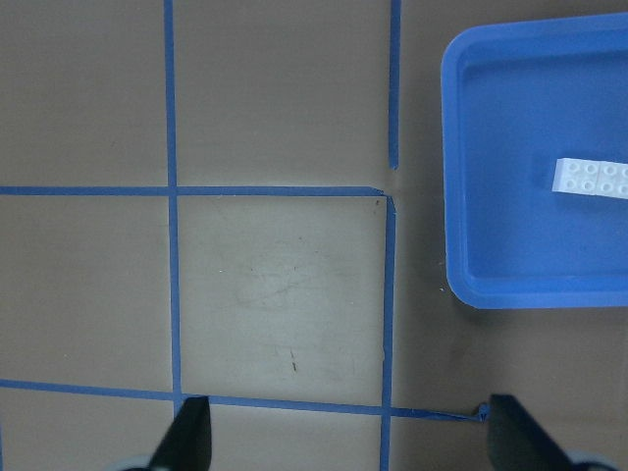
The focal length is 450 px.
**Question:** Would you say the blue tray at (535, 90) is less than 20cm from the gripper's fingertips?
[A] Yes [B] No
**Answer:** [B]

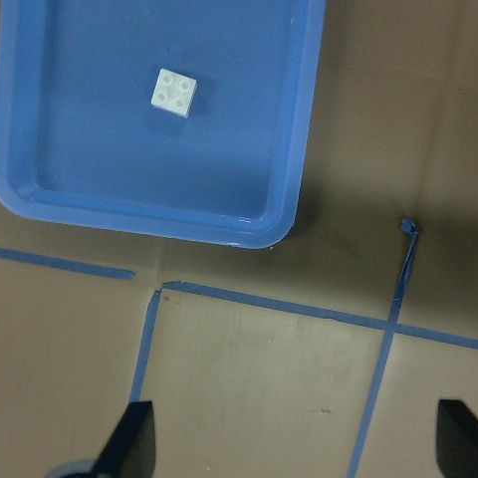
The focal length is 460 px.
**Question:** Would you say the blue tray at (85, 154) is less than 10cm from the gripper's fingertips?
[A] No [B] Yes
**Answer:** [A]

